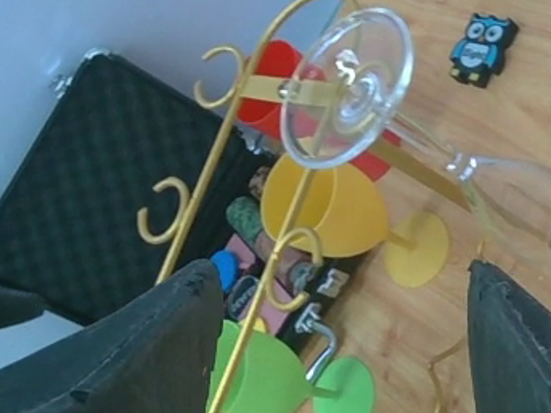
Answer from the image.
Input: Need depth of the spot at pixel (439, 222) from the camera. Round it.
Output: approximately 64 centimetres
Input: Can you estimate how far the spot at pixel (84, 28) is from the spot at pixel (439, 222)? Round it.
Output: approximately 45 centimetres
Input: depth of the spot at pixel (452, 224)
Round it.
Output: approximately 63 centimetres
